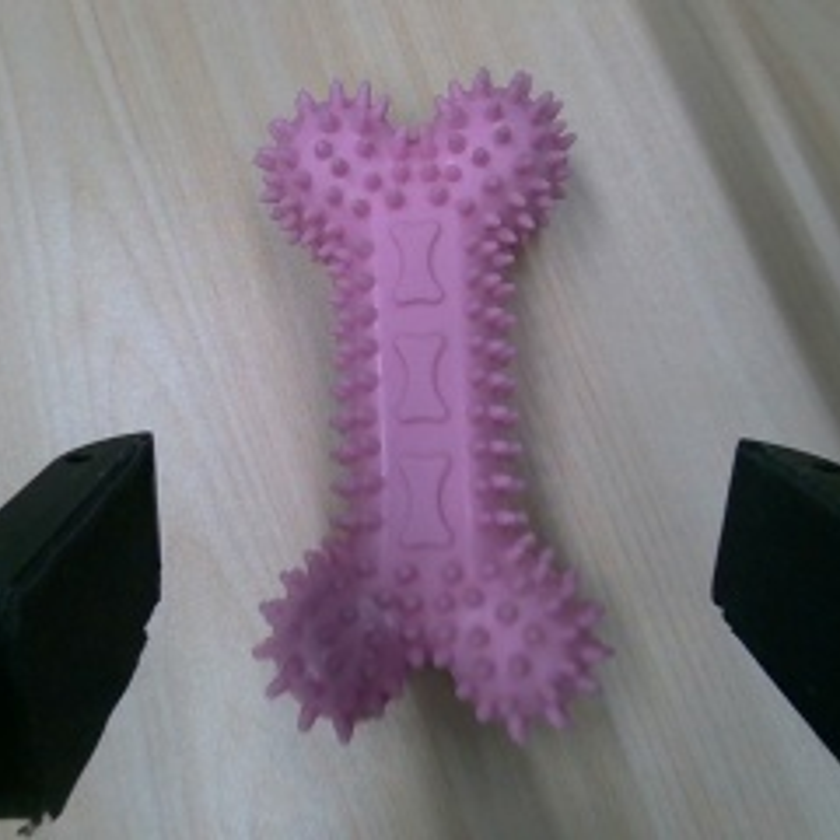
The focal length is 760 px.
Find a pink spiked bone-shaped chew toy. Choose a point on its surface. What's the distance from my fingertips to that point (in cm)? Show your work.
Where the fingertips would meet: pixel (423, 464), depth ≈ 11.2 cm
Pink spiked bone-shaped chew toy: pixel (428, 586), depth ≈ 12.2 cm
Forward = object depth − fingertip depth = 12.2 − 11.2 = 1.0 cm
Right of the fingertips ≈ 0.2 cm
Down from the fingertips ≈ 2.0 cm
Total distance = √(forward² + right² + down²) = √(1.0² + 0.2² + 2.0²) = 2.2 cm
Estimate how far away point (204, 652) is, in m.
0.153
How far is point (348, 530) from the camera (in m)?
0.128
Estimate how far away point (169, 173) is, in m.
0.171
